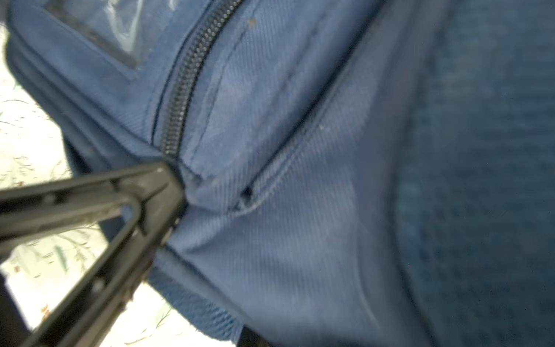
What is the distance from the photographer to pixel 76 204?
2.71 inches

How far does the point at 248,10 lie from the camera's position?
74mm

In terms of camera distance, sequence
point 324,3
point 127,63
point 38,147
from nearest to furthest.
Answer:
point 324,3 < point 127,63 < point 38,147

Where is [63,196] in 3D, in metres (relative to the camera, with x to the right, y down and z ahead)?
(-0.059, 0.006, 0.069)

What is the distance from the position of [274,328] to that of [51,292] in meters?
0.281

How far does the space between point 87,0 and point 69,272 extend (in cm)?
23.1

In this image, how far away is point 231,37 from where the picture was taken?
0.245ft

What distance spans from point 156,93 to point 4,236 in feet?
0.180

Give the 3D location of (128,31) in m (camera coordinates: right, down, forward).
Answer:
(-0.061, -0.055, 0.100)

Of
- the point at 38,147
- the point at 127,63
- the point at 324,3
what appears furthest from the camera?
the point at 38,147

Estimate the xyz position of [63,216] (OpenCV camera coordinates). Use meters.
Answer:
(-0.058, 0.011, 0.068)

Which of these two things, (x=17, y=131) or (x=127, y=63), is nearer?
(x=127, y=63)

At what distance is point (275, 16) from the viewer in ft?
0.228

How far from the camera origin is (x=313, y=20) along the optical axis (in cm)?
6.4

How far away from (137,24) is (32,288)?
289mm

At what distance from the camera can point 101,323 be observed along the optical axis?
0.064m

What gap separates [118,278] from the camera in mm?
65

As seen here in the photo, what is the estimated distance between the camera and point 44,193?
0.066 m

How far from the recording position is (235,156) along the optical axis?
68mm

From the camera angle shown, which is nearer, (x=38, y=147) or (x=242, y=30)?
(x=242, y=30)

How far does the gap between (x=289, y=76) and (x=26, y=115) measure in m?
0.391

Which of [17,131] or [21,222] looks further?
[17,131]
